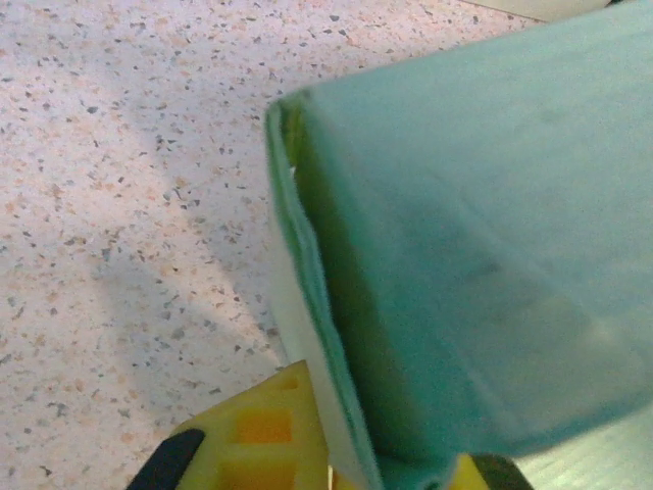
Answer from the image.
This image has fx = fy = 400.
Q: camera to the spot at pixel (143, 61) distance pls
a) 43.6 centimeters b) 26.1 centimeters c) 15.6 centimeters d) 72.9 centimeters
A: c) 15.6 centimeters
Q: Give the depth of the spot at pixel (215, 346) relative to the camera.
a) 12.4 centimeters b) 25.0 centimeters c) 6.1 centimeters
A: a) 12.4 centimeters
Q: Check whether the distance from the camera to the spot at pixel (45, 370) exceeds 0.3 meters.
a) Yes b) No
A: b) No
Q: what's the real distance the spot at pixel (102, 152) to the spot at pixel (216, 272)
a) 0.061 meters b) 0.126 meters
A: a) 0.061 meters
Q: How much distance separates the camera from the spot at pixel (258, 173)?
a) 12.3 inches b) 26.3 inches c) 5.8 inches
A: c) 5.8 inches
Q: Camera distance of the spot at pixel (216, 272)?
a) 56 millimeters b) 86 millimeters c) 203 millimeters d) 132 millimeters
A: d) 132 millimeters
